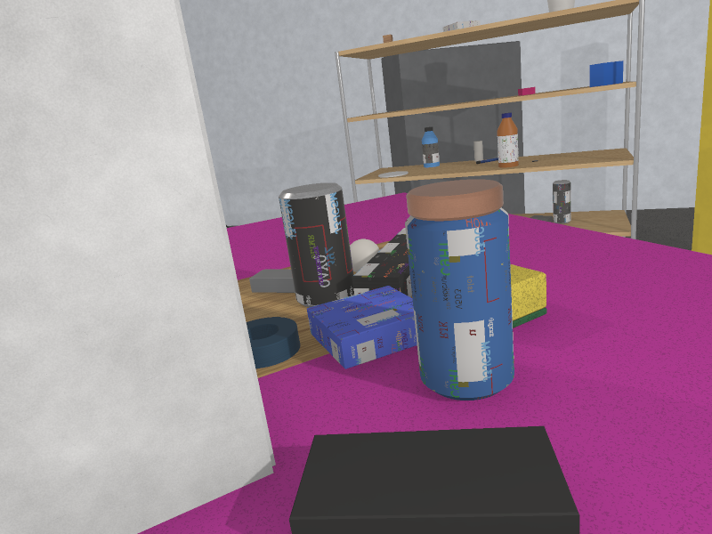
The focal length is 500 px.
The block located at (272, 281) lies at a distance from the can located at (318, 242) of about 0.113m.
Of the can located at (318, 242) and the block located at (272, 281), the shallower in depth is the can.
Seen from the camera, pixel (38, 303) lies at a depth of 0.220m.
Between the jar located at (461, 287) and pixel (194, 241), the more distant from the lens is the jar located at (461, 287).
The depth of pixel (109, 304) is 0.234m.
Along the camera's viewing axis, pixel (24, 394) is 0.225m out.
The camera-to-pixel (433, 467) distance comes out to 0.245m.
